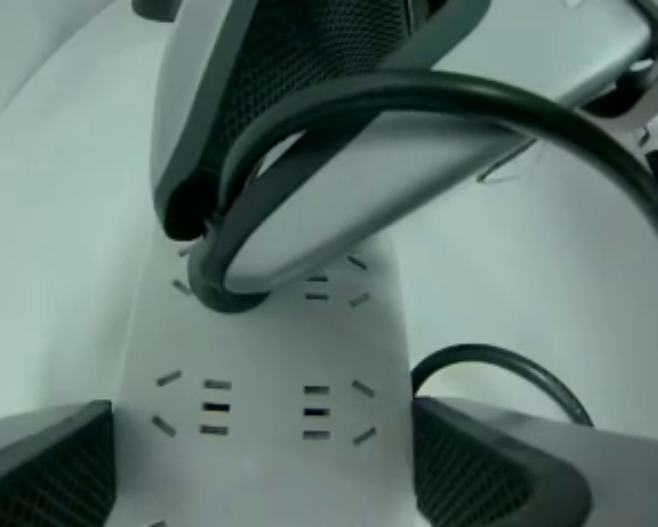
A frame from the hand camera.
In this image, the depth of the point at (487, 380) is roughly 14.0 centimeters.
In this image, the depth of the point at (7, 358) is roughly 9.2 centimeters.
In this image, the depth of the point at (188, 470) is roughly 8.3 centimeters.
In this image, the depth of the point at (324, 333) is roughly 10.6 centimeters.
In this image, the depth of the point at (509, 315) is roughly 15.8 centimeters.
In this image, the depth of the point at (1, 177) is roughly 12.2 centimeters.
